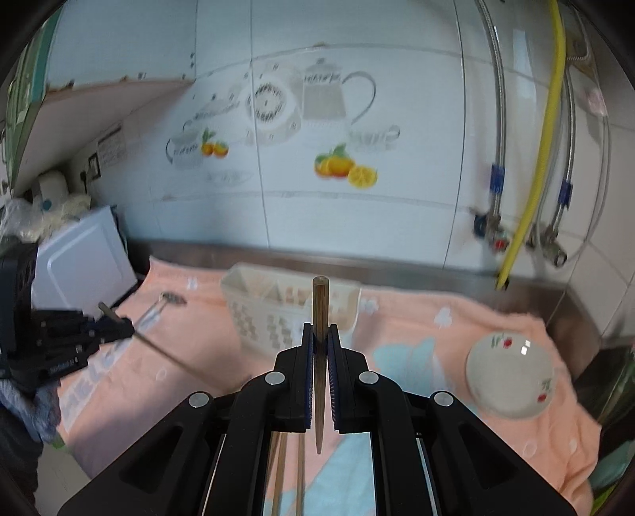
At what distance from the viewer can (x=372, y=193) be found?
366 mm

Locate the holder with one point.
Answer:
(274, 314)

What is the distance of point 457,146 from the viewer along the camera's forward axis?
283 millimetres

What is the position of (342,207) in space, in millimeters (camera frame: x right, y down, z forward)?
(43, -102, 392)

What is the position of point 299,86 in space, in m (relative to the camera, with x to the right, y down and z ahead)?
(-0.027, -0.280, 0.296)

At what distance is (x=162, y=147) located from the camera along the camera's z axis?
40.6cm

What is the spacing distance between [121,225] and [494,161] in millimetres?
951

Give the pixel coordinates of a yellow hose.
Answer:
[544, 159]

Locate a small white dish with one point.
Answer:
(510, 377)

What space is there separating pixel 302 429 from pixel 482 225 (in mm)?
392

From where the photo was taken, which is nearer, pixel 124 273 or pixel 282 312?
pixel 282 312

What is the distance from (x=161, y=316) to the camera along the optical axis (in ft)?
1.51

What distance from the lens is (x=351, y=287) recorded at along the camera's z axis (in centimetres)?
31.8

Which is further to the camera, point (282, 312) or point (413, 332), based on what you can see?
point (413, 332)

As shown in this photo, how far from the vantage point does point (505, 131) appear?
0.21 meters

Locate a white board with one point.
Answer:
[83, 258]

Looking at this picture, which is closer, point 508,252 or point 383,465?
point 383,465

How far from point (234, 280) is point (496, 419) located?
46.1 cm

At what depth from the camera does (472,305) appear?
372mm

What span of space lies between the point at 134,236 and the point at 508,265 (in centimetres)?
94.0

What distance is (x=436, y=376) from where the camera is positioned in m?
0.34
